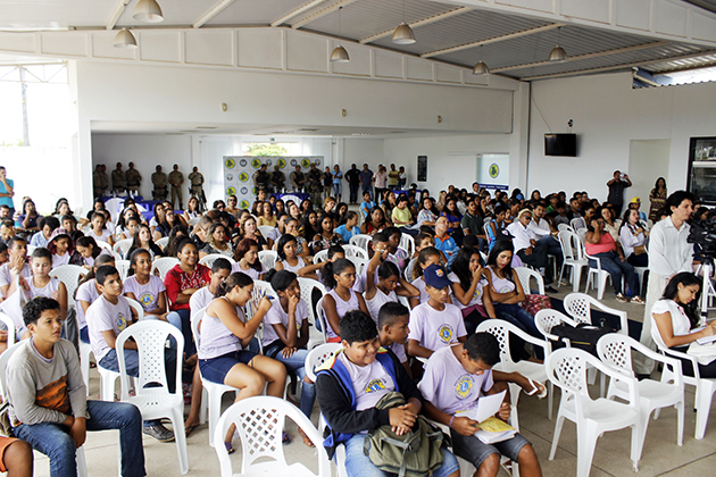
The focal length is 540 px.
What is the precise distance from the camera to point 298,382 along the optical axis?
381cm

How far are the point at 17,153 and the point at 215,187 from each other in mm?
6751

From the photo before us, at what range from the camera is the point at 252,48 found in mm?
11203

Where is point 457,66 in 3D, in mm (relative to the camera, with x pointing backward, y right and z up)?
(-13734, 2525, 4371)

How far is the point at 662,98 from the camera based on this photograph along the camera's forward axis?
473 inches

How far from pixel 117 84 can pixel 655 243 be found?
937 cm

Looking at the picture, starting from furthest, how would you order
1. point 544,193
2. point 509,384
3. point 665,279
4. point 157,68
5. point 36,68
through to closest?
point 36,68 > point 544,193 > point 157,68 > point 665,279 > point 509,384

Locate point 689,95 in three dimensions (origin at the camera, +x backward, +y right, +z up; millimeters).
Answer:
(-11469, 7023, 3024)

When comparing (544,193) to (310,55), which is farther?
(544,193)

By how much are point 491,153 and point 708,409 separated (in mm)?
13525

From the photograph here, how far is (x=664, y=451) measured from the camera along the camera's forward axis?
3.39 meters

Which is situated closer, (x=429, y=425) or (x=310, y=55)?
(x=429, y=425)

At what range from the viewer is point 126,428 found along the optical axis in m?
2.78

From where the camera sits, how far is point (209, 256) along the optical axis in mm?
5422

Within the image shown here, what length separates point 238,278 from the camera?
3303mm

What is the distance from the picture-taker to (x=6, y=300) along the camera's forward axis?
12.8 feet

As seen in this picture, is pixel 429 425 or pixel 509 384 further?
pixel 509 384

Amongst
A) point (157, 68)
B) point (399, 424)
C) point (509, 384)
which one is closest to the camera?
point (399, 424)

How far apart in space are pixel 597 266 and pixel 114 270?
5991 millimetres

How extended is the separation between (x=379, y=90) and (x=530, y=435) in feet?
34.4

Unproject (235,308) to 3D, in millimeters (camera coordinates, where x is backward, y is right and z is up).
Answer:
(-3363, -760, -435)

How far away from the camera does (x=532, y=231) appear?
7.89m

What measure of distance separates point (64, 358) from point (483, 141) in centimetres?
1505
